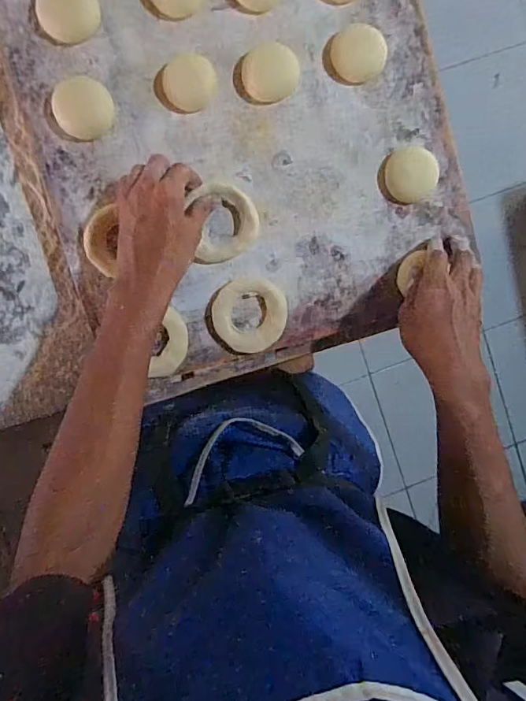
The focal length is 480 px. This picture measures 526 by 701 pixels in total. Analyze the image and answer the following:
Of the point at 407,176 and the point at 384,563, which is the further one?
the point at 407,176

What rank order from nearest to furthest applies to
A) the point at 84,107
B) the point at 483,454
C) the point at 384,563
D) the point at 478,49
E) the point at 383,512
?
the point at 384,563 → the point at 383,512 → the point at 483,454 → the point at 84,107 → the point at 478,49

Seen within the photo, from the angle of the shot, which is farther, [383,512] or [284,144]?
[284,144]

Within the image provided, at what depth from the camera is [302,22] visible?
1.616 ft

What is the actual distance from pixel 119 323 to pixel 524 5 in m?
1.675

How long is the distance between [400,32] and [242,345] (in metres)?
0.366

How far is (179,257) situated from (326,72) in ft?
0.838

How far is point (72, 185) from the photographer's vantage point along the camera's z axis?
0.479 m

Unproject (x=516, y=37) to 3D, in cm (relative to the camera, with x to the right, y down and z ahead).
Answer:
(75.3, -93.1, 143.7)

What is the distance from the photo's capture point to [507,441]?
160.0 cm

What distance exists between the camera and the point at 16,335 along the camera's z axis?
20.37 inches

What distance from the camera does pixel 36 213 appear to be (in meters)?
0.508

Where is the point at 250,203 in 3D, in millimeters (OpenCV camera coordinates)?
(-13, -149, 491)

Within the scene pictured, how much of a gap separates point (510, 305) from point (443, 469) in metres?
1.306

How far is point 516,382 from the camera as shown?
5.138 feet

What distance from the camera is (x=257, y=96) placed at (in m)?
0.493

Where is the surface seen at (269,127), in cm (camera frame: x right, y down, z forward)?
(0.7, -22.9, 49.8)

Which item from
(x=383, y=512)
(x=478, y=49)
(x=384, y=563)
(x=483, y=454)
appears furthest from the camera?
(x=478, y=49)

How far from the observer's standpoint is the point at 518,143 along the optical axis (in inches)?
60.88

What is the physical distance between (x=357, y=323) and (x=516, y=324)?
4.131 feet

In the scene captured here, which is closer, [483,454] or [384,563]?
[384,563]

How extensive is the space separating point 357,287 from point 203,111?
241 millimetres

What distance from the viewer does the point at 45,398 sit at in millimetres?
528
